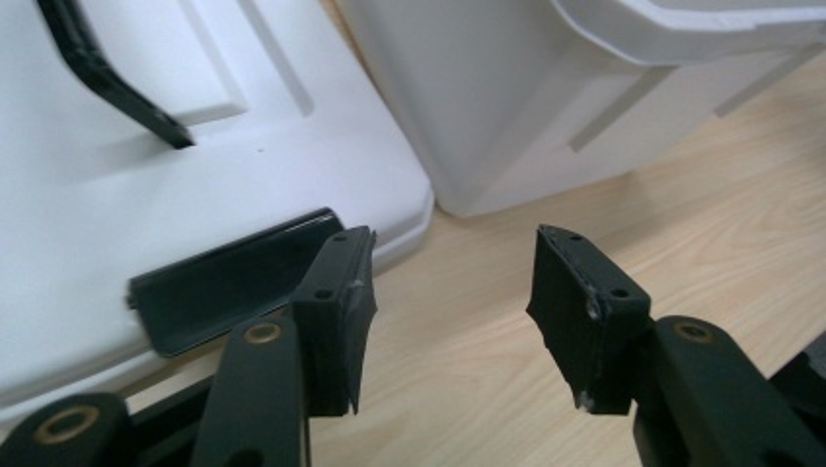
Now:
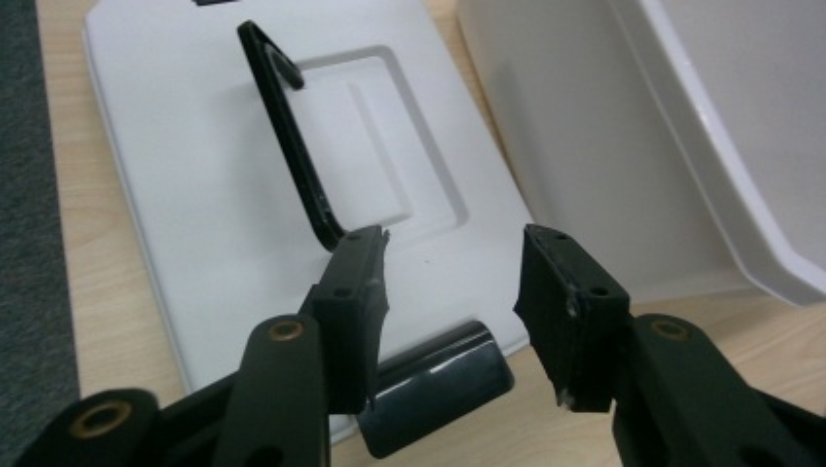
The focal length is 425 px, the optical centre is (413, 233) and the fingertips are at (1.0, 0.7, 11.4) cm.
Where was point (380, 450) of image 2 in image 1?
[169, 345]
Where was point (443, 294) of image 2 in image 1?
[281, 184]
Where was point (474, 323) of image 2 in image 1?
[319, 211]
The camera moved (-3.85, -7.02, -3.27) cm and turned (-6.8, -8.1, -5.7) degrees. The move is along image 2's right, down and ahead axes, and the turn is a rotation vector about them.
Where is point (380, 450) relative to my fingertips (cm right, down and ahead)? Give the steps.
Same point in image 1: (169, 345)
Lens distortion: small
With the camera's turn undone = (169, 345) rotated by (6.8, 8.1, 5.7) degrees = (241, 267)
Parallax in y = 267 − 450 = -183 px
Pixels from centre = 267 − 233 = 34 px
Depth = (focal length × move down − pixels from centre × move ahead) / parallax = (425 × (-7.02) − 34 × (-3.27)) / (-183) = (-2983.5 − (-111.18)) / (-183) = -2872.32 / (-183) = 15.7 cm
Right of the camera = (x − centre x) × depth / focal length = (380 − 413) × 15.7 / 425 = -1.2 cm
Down from the camera = (y − centre y) × depth / focal length = (450 − 233) × 15.7 / 425 = 8.0 cm
From the fingertips = (right, down, depth) − fingertips = (-1.2, 8.0, 15.7) − (1.0, 0.7, 11.4) = (-2.2, 7.3, 4.3) cm
Between the fingers? no
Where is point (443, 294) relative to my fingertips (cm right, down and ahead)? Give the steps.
Same point in image 1: (281, 184)
Lens distortion: small
With the camera's turn undone = (281, 184) rotated by (6.8, 8.1, 5.7) degrees = (350, 124)
Parallax in y = 124 − 294 = -170 px
Pixels from centre = 124 − 233 = -109 px
Depth = (focal length × move down − pixels from centre × move ahead) / parallax = (425 × (-7.02) − (-109) × (-3.27)) / (-170) = (-2983.5 − 356.43) / (-170) = -3339.93 / (-170) = 19.6 cm
Right of the camera = (x − centre x) × depth / focal length = (443 − 413) × 19.6 / 425 = 1.4 cm
Down from the camera = (y − centre y) × depth / focal length = (294 − 233) × 19.6 / 425 = 2.8 cm
From the fingertips = (right, down, depth) − fingertips = (1.4, 2.8, 19.6) − (1.0, 0.7, 11.4) = (0.4, 2.1, 8.2) cm
Between the fingers? no
